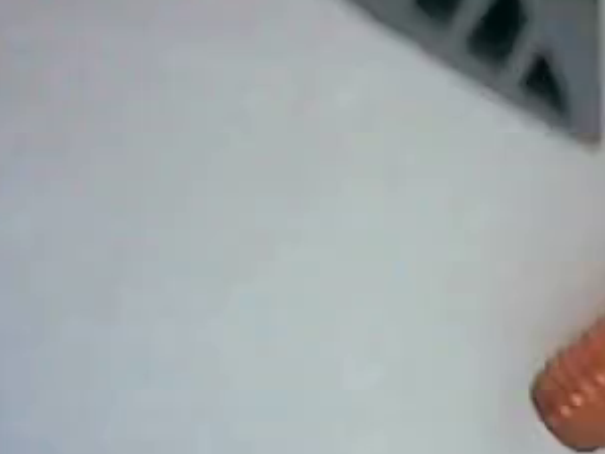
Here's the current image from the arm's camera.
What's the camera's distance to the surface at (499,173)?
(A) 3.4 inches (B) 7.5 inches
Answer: (B) 7.5 inches
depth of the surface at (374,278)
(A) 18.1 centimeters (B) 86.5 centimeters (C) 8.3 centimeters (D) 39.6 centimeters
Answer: (A) 18.1 centimeters
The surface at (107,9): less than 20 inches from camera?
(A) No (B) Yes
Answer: (B) Yes
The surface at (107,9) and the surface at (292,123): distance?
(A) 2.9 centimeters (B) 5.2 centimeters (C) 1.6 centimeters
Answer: (B) 5.2 centimeters
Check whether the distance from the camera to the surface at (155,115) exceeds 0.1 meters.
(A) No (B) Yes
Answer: (B) Yes
